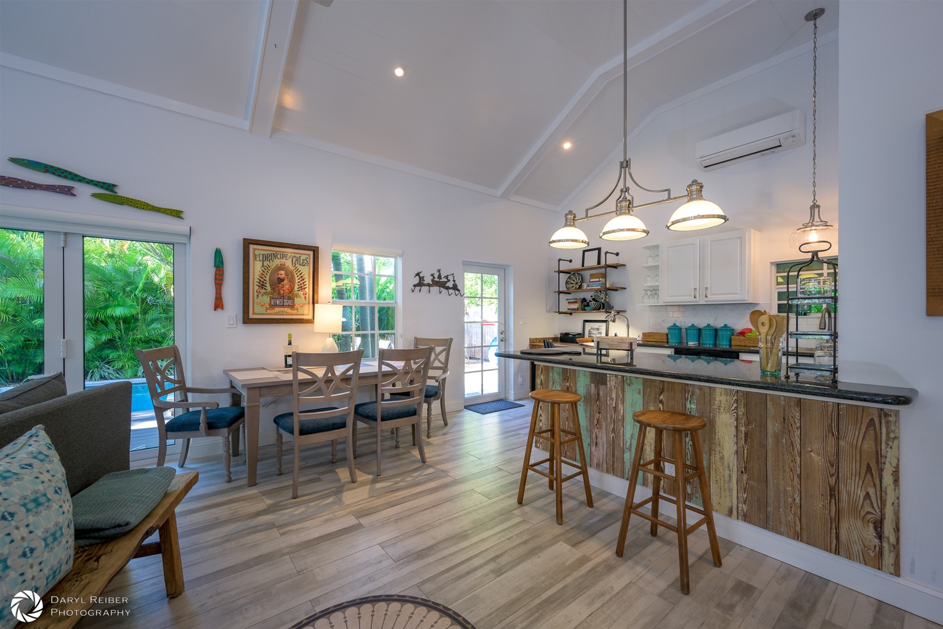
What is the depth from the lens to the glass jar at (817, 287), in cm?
205.3
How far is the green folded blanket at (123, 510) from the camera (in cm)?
147.8
